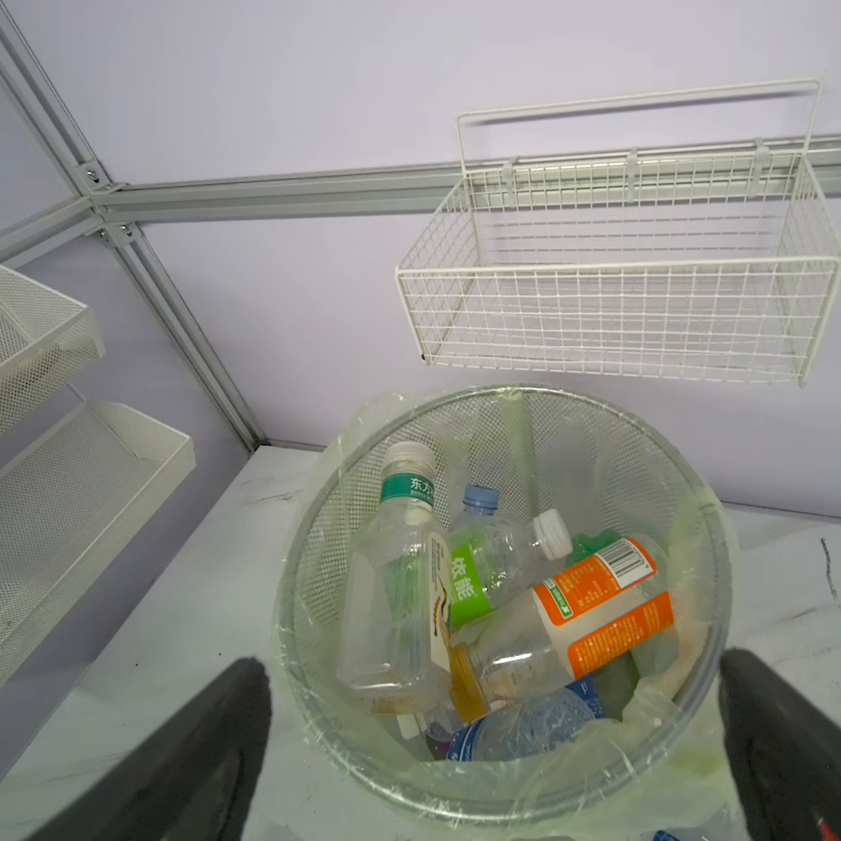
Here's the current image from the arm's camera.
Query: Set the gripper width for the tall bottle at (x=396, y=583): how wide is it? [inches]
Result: 2.5 in
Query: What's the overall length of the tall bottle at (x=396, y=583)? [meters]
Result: 0.161 m
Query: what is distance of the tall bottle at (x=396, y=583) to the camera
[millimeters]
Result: 287 mm
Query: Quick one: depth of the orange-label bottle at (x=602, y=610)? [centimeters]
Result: 29.3 cm
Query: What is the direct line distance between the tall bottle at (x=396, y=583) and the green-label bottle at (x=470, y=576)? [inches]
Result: 2.5 in
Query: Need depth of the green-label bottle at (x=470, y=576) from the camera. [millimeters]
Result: 331 mm
